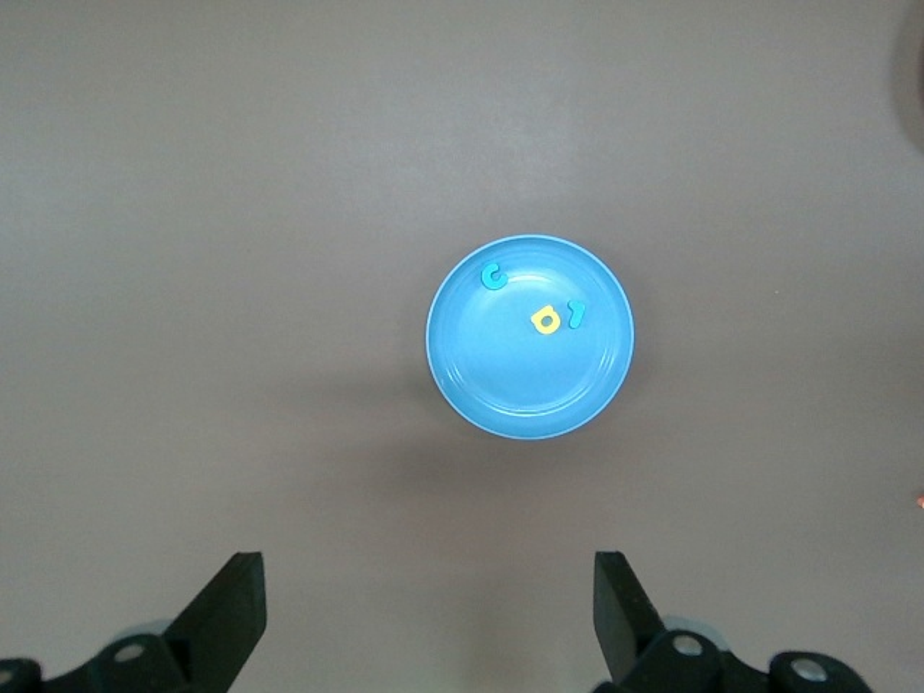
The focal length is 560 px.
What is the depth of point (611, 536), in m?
0.590
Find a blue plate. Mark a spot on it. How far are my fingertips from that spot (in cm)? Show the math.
Where the fingertips would meet: at (431, 564), depth ~ 16.4 cm
Blue plate: at (530, 332), depth ~ 54.9 cm
Ahead = object depth - fingertip depth = 54.9 - 16.4 = 38.5 cm
Right of the fingertips ~ 7.3 cm
Down from the fingertips ~ -8.2 cm
Distance = sqrt(ahead**2 + right**2 + down**2) = sqrt(38.5**2 + 7.3**2 + (-8.2)**2) = 40.0 cm
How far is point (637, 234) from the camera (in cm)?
53.5
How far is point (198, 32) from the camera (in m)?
0.509
